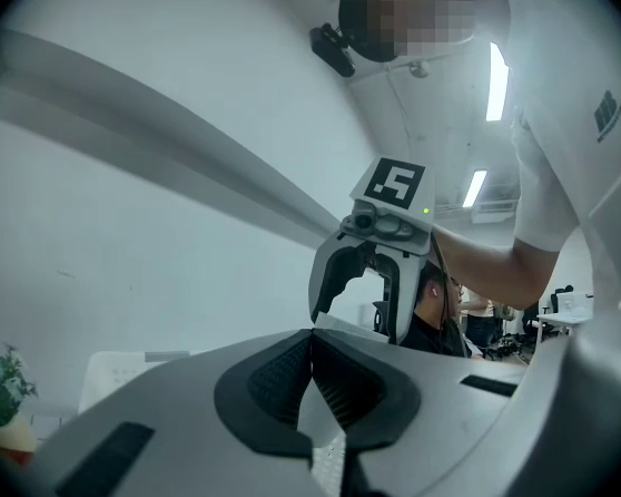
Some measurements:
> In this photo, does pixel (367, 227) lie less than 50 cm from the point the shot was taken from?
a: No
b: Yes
b
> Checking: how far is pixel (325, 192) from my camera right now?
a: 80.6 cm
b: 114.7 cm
a
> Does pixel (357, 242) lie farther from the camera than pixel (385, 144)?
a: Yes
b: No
b
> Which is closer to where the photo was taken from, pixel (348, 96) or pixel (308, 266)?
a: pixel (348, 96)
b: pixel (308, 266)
b
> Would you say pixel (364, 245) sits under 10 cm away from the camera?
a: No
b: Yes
a
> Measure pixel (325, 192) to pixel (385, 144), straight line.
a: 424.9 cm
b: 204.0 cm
b
